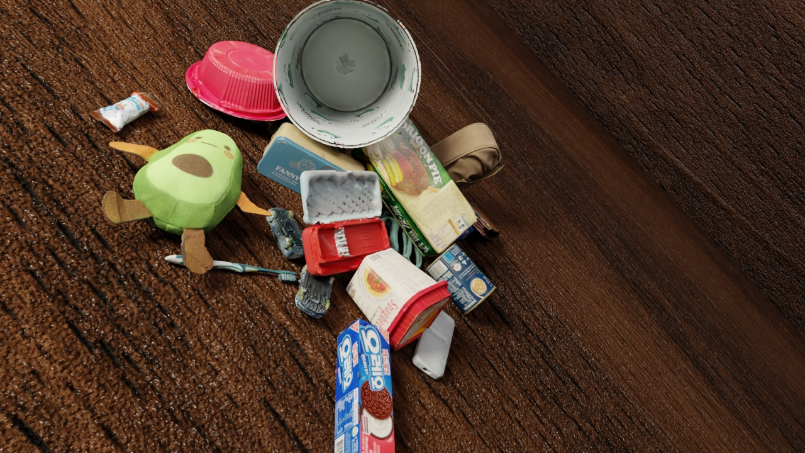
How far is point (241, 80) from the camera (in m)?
0.976
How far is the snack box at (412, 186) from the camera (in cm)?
104.1
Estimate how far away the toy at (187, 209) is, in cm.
77.7
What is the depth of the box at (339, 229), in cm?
89.9
